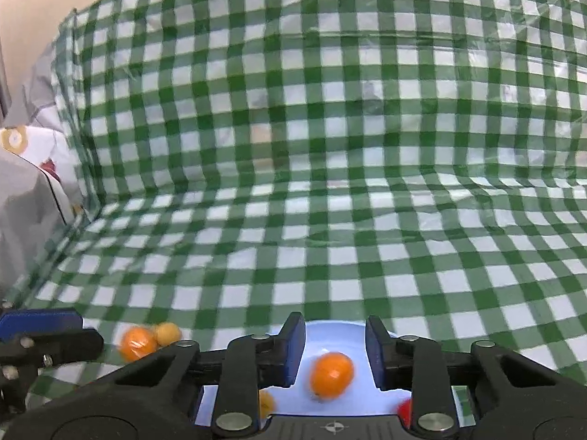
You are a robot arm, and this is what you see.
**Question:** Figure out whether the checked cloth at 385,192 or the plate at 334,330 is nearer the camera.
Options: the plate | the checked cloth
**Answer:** the plate

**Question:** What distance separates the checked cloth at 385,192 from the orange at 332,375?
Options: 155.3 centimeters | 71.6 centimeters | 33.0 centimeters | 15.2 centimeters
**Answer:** 33.0 centimeters

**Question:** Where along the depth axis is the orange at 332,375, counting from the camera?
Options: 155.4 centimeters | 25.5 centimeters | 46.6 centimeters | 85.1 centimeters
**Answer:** 25.5 centimeters

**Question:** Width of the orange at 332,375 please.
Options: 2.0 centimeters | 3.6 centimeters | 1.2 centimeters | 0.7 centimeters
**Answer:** 3.6 centimeters

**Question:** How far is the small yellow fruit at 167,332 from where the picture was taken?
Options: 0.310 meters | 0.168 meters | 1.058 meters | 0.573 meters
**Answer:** 0.310 meters

